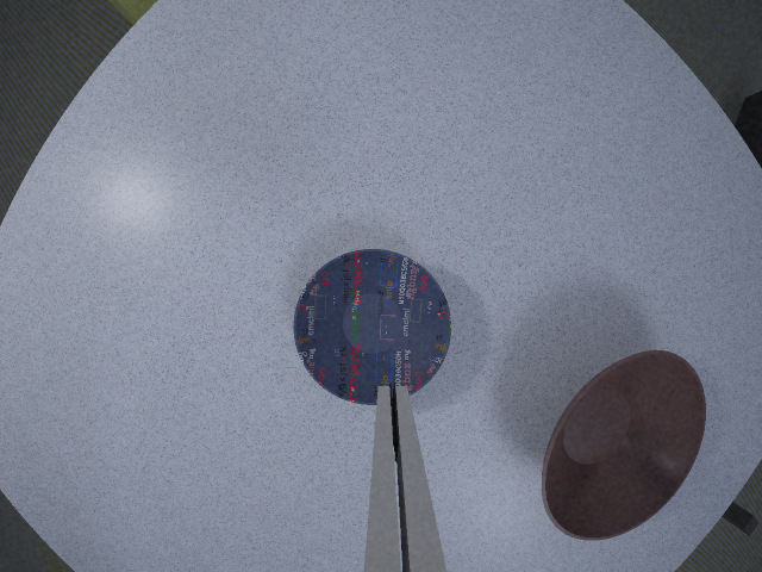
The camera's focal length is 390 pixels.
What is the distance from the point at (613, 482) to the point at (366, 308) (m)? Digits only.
0.28
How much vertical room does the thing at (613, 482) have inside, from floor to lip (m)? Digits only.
0.06
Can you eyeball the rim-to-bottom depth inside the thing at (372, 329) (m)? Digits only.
0.03
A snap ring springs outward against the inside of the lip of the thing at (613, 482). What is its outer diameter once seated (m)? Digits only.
0.16
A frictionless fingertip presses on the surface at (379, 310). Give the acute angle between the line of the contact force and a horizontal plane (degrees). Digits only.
90
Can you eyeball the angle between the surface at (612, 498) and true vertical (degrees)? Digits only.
37
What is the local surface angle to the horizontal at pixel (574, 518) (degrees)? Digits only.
58
